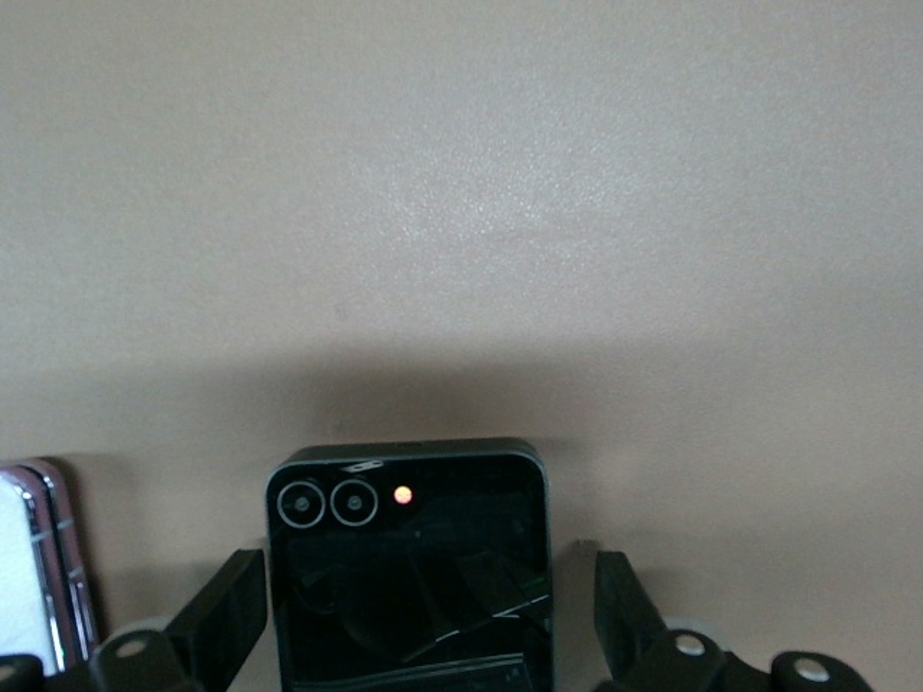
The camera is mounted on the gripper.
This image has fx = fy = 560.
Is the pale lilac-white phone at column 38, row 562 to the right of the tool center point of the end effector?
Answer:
nope
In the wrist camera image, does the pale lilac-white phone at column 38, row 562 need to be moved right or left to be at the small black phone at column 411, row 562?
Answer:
right
